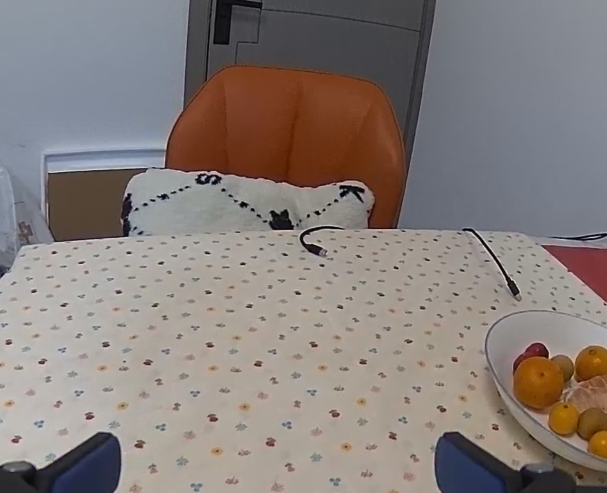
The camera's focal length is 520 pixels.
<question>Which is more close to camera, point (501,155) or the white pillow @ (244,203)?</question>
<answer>Between point (501,155) and the white pillow @ (244,203), the one more in the foreground is the white pillow @ (244,203).</answer>
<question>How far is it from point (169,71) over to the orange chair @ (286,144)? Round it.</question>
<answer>The direct distance between point (169,71) and the orange chair @ (286,144) works out to 82 centimeters.</answer>
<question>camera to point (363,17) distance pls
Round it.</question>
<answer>Seen from the camera, point (363,17) lies at a depth of 177 centimeters.</answer>
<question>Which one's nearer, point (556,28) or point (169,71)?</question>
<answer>Of the two, point (556,28) and point (169,71), the one nearest the camera is point (556,28).</answer>
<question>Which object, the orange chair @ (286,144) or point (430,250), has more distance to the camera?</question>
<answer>Seen from the camera, of the orange chair @ (286,144) and point (430,250) the further one is the orange chair @ (286,144).</answer>
